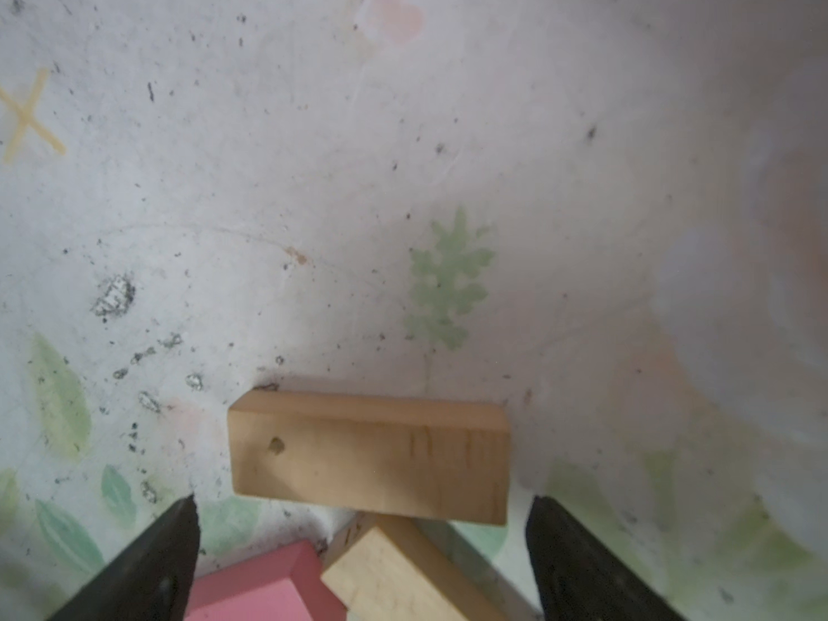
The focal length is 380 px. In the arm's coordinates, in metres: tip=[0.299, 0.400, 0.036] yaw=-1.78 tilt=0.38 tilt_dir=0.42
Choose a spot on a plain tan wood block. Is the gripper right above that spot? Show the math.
Plain tan wood block: pixel (375, 454)
Where the gripper would land: (366, 499)
Offset right in the picture: about 0.003 m
Offset up in the picture: about 0.012 m
Picture right, in the arm's axes = (cos(yaw), sin(yaw)) = (cos(-1.78), sin(-1.78)) = (-0.208, -0.978)
Picture up, in the arm's axes = (-sin(yaw), cos(yaw)) = (0.978, -0.208)
Move = offset right * picture right + offset up * picture up = 0.003 * (-0.208, -0.978) + 0.012 * (0.978, -0.208) = (0.011, -0.005) m
Target = tip + move = (0.299, 0.400) + (0.011, -0.005) = (0.310, 0.395) m
Length of the move = sqrt(0.011^2 + (-0.005)^2) = 0.012 m
Lined up (within 0.02 m)? 0.012 < 0.02, so yes
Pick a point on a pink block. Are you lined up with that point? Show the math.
Pink block: pixel (271, 587)
Where the gripper would land: (366, 499)
Offset right in the picture: about -0.028 m
Offset up in the picture: about -0.031 m
Picture right, in the arm's axes = (cos(yaw), sin(yaw)) = (cos(-1.78), sin(-1.78)) = (-0.208, -0.978)
Picture up, in the arm's axes = (-sin(yaw), cos(yaw)) = (0.978, -0.208)
Move = offset right * picture right + offset up * picture up = -0.028 * (-0.208, -0.978) + (-0.031) * (0.978, -0.208) = (-0.024, 0.034) m
Target = tip + move = (0.299, 0.400) + (-0.024, 0.034) = (0.275, 0.434) m
Length of the move = sqrt((-0.024)^2 + 0.034^2) = 0.042 m
Lined up (within 0.02 m)? 0.042 >= 0.02, so no
